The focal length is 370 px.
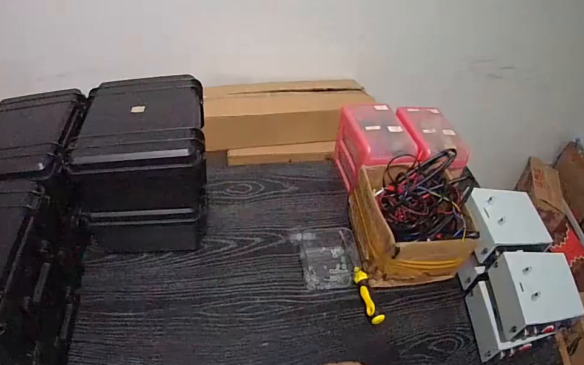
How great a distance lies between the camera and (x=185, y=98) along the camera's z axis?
63.1cm

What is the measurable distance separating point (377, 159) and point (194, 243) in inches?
15.63

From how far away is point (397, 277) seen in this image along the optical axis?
2.182 ft

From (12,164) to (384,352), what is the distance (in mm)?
711

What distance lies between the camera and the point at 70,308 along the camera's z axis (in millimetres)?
530

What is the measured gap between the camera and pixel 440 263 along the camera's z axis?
26.07 inches

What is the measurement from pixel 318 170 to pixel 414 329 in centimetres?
45.1

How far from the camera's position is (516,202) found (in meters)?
0.669

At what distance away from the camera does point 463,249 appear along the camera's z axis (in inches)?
25.77

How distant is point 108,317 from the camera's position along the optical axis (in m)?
0.552

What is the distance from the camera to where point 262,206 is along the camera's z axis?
0.794 metres

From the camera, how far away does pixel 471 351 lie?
595 millimetres

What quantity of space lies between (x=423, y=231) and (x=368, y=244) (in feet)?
0.358

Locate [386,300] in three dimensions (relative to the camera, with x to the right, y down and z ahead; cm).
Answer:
(19.0, 21.8, 67.0)

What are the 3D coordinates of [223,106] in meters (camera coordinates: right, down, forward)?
(-0.194, -0.219, 1.049)

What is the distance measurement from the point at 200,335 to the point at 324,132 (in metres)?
0.737

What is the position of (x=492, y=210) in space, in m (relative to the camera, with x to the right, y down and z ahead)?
(0.402, 0.053, 0.655)
